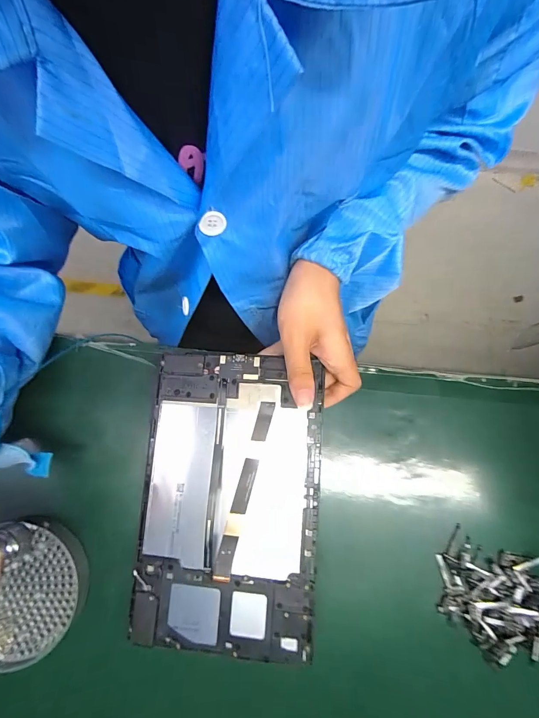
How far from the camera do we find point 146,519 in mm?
300

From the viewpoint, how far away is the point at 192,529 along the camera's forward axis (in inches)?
11.60

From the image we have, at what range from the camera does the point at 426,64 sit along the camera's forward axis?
0.185 meters

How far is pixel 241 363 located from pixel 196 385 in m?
0.046

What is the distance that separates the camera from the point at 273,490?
294 mm

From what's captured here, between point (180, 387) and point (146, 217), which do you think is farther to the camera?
point (180, 387)

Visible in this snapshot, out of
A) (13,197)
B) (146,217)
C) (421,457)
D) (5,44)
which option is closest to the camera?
(5,44)

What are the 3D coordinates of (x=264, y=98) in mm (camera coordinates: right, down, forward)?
(-2, -119, 160)

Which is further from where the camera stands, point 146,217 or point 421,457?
point 421,457

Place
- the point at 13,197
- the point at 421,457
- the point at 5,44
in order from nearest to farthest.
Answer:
the point at 5,44, the point at 13,197, the point at 421,457

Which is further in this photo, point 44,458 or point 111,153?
point 44,458

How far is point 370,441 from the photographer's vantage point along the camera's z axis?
0.342 meters

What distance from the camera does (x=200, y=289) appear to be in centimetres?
33.0

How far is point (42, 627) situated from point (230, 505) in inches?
7.67

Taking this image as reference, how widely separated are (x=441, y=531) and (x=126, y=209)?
38.0cm

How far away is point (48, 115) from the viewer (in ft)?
0.542

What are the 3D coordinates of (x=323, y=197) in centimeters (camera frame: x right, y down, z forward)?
(4.0, -11.7, 25.3)

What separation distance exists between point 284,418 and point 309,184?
18.3 centimetres

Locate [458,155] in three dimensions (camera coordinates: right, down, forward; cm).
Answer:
(16.8, -18.2, 30.9)

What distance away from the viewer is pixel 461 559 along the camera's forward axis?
315 mm

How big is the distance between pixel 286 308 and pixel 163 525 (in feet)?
0.702

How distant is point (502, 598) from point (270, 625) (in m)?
0.209

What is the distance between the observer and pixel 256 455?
0.299m
